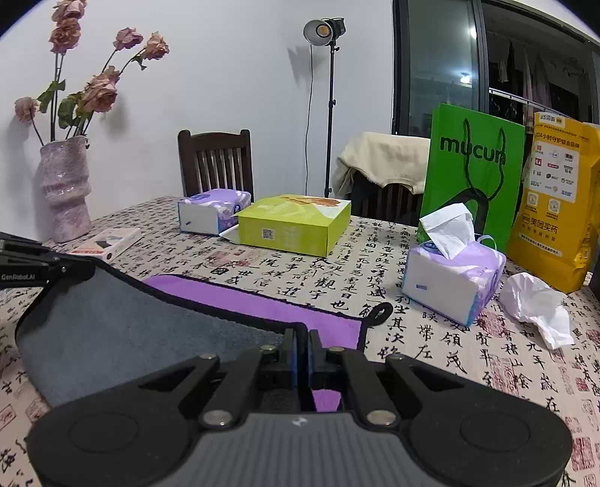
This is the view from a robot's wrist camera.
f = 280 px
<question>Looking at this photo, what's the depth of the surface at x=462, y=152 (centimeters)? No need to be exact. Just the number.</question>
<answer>38</answer>
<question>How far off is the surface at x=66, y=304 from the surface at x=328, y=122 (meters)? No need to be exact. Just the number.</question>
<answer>1.72</answer>
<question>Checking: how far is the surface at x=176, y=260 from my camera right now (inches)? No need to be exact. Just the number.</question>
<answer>16</answer>
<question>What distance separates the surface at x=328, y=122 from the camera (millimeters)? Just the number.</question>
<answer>1572</answer>
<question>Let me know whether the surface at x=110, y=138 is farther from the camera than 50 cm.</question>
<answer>yep</answer>
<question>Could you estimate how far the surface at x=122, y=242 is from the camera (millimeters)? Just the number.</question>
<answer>429</answer>
